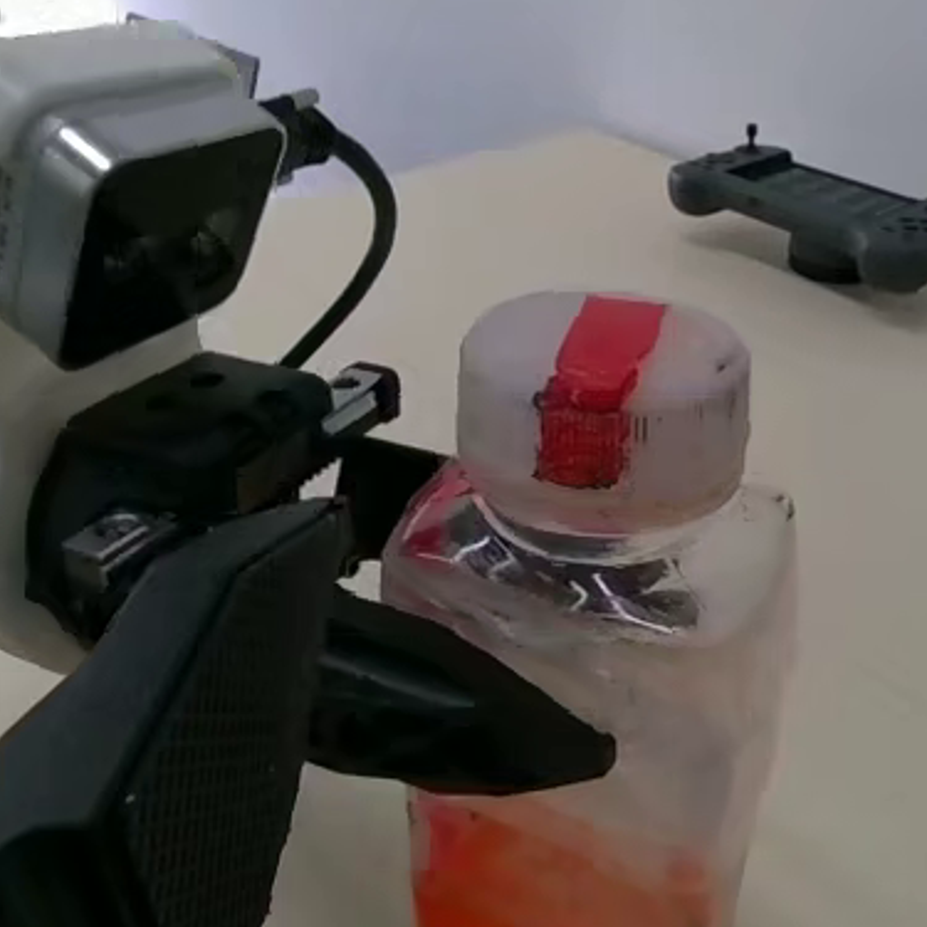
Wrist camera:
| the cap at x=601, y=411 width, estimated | 3.6 cm |
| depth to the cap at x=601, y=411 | 11.0 cm |
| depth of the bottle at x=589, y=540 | 12.2 cm |
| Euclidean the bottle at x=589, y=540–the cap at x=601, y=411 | 2.0 cm |
